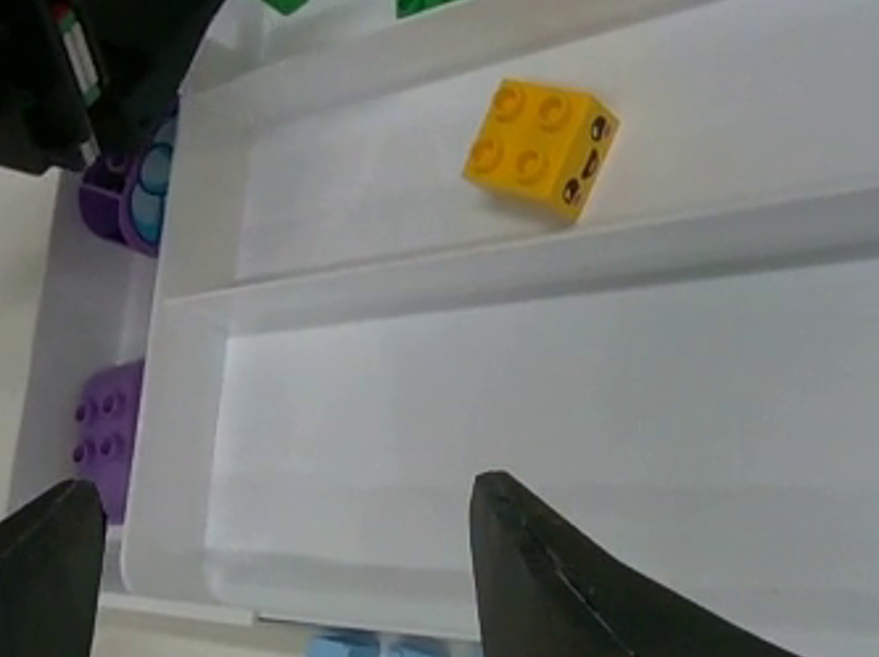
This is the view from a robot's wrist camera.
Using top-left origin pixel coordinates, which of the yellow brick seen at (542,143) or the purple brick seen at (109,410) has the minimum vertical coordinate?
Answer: the yellow brick
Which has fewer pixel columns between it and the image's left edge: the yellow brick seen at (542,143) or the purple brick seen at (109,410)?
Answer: the purple brick
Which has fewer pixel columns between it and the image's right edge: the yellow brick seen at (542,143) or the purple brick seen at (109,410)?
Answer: the yellow brick
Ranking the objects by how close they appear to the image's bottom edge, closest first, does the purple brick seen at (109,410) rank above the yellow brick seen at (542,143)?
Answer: yes
